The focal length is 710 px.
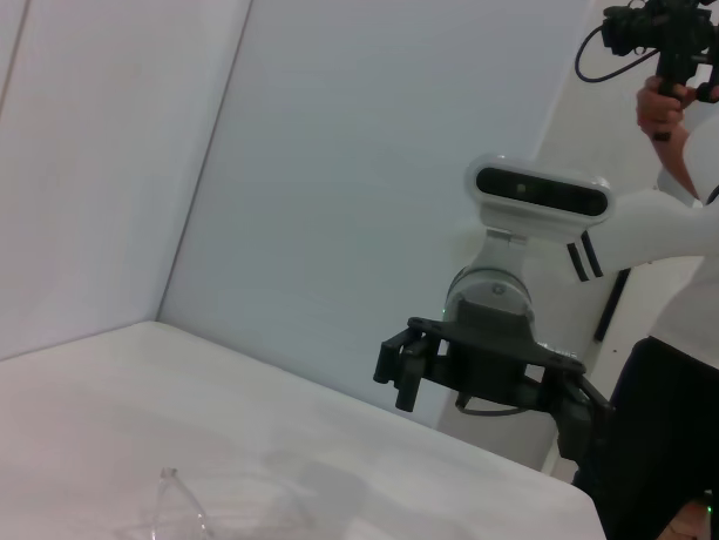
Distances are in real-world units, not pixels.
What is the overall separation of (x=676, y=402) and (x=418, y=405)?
0.508 meters

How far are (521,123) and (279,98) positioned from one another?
309 mm

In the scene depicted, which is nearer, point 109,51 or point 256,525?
point 256,525

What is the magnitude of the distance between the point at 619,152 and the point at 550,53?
1015mm

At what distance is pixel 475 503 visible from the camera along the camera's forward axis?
0.725 meters

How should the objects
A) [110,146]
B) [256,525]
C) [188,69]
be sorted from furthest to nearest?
[188,69] > [110,146] > [256,525]

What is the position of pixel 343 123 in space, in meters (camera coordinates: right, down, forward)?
(-0.021, -0.188, 0.920)

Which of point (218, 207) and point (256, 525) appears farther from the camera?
point (218, 207)

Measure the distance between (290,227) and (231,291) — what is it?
0.390 feet

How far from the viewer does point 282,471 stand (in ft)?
2.116

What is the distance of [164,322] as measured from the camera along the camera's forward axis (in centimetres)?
97.2

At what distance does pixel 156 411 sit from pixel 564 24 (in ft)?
2.077

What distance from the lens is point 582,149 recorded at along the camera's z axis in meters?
1.799

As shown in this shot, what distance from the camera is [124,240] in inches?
32.12

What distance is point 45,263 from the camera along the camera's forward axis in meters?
0.681

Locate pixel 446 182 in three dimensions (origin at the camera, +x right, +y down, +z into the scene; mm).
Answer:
(109, -110, 901)

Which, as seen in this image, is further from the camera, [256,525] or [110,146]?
[110,146]

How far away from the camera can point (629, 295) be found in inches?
72.12

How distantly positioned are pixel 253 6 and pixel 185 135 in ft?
0.648

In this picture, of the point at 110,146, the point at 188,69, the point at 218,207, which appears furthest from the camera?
the point at 218,207

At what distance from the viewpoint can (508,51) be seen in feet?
2.862

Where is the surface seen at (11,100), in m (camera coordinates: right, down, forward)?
(-0.273, -0.133, 0.562)

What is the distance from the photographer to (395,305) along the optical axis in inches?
36.24
